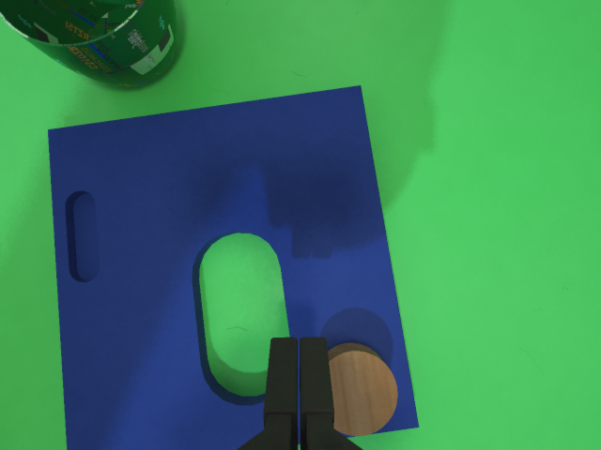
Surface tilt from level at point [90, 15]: 65 degrees
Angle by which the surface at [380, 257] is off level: 0 degrees
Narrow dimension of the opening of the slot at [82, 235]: 0.016 metres
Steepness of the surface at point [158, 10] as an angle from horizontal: 88 degrees
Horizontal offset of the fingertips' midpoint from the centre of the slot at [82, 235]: 0.126 metres
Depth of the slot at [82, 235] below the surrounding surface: 0.007 metres
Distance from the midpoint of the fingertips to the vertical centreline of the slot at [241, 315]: 0.032 metres
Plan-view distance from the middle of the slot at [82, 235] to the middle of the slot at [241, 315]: 0.094 metres
